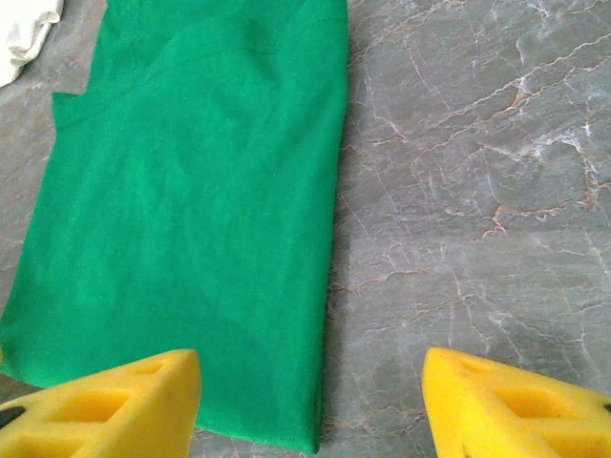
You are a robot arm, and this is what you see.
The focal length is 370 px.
> How far is the spot at pixel (369, 348) from me, looking through this camera? Answer in mm.
150 mm
> does the spot at pixel (73, 250) sit closer to the lens than the spot at pixel (8, 113) does
Yep
> Need depth of the spot at pixel (527, 53) from the camera. Answer in mm.
155 mm
> Which is the more faraway one, the spot at pixel (216, 179) or the spot at pixel (435, 305)?
The spot at pixel (216, 179)
> From where this photo was taken, how far away is the spot at pixel (486, 292)? Answer in mm.
136 mm
> How far is the spot at pixel (435, 305) away from the spot at pixel (527, 53)? Answer in mm.
112 mm
